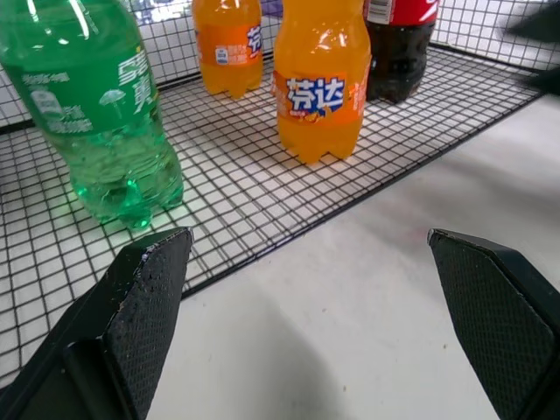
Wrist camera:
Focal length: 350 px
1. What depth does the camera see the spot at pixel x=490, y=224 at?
about 0.198 metres
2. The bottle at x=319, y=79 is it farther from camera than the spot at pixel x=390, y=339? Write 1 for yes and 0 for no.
1
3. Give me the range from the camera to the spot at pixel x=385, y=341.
about 0.149 metres
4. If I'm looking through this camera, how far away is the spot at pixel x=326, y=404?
about 0.130 metres
